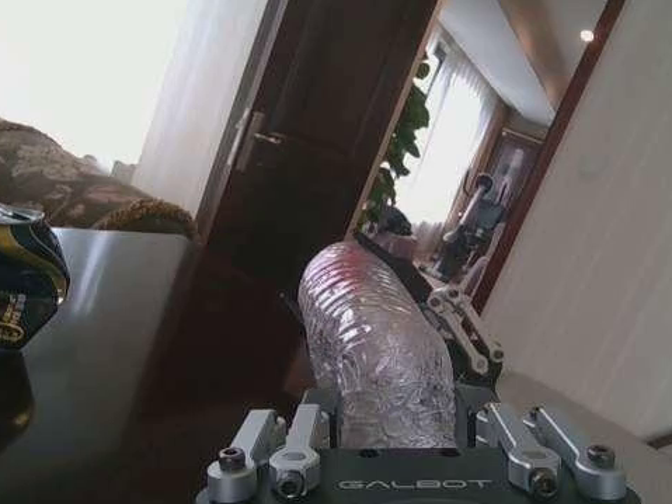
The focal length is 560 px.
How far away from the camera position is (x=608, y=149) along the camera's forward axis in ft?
6.927

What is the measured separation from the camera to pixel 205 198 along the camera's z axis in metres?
2.180

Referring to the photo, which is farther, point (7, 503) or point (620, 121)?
point (620, 121)

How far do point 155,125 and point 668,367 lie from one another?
223.1 centimetres

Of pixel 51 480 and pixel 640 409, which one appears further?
pixel 640 409

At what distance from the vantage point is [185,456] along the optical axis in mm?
362

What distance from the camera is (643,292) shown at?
202.8cm

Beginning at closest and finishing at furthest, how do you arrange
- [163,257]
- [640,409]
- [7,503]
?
[7,503], [163,257], [640,409]

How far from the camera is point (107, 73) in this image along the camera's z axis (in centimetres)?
263.7

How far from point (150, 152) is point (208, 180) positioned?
0.354 metres

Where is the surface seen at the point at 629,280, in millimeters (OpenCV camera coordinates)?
(1129, 107, 2056)

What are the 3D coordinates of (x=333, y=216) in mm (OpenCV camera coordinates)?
(-12, -168, 2654)

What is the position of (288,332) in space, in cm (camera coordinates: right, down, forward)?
(-5.5, 9.2, 63.8)

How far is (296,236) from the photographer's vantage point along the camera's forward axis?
252.3 cm

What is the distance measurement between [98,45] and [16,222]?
8.251ft

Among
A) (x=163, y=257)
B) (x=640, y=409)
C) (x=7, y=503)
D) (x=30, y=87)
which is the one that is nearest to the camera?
(x=7, y=503)

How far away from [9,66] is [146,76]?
666 millimetres

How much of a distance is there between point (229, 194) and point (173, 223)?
891 millimetres

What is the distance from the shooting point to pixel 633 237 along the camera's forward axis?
2.053 metres

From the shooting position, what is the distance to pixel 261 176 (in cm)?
222.5

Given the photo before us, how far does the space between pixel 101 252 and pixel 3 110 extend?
6.677ft

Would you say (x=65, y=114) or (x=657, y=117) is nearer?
(x=657, y=117)

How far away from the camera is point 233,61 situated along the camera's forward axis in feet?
6.925
